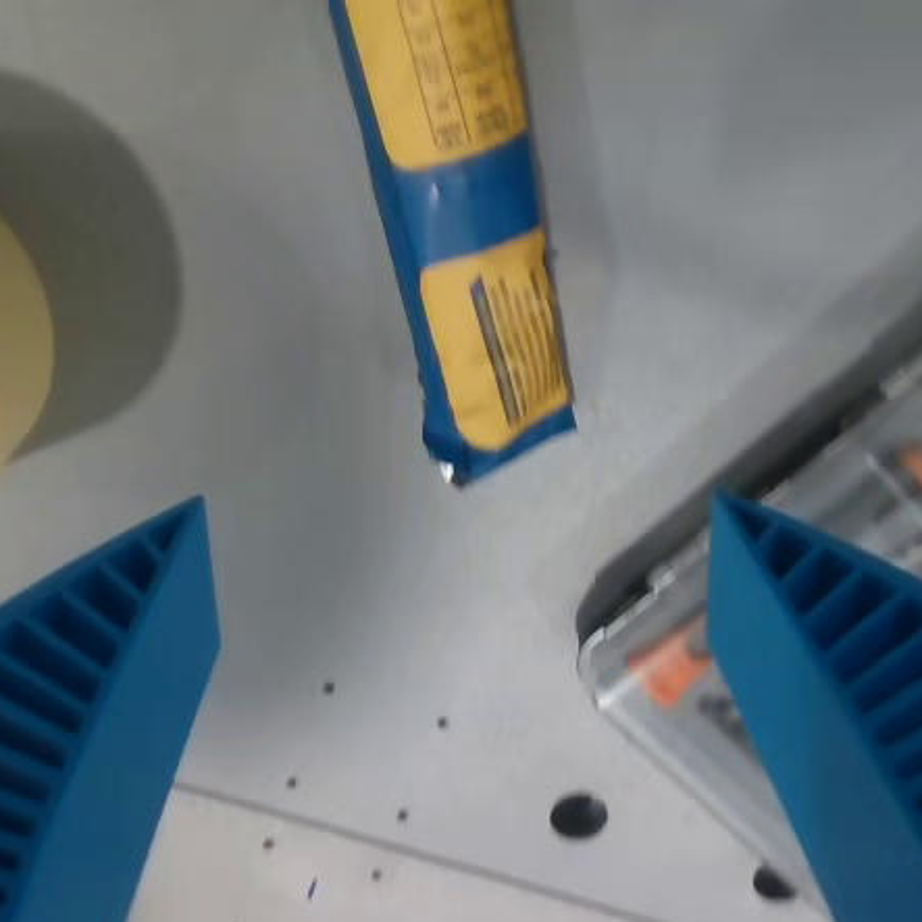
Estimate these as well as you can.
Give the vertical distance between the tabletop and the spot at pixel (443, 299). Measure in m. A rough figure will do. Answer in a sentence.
The spot at pixel (443, 299) is 0.03 m above the tabletop.
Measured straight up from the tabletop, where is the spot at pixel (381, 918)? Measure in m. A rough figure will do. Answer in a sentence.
The spot at pixel (381, 918) is 0.00 m above the tabletop.
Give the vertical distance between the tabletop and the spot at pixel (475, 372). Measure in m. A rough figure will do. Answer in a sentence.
Relative to the tabletop, the height of the spot at pixel (475, 372) is 0.03 m.
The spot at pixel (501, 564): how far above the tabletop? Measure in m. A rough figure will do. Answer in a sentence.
The spot at pixel (501, 564) is 0.00 m above the tabletop.
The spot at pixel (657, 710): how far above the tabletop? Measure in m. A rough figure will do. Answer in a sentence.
Measured up from the tabletop, the spot at pixel (657, 710) is at 0.02 m.
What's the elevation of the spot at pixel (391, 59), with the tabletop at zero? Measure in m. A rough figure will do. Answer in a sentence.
Measured up from the tabletop, the spot at pixel (391, 59) is at 0.03 m.
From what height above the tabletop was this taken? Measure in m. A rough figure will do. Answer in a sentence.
The lens's height over the tabletop is 0.32 m.
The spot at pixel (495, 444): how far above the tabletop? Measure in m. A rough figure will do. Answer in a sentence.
The spot at pixel (495, 444) is 0.03 m above the tabletop.
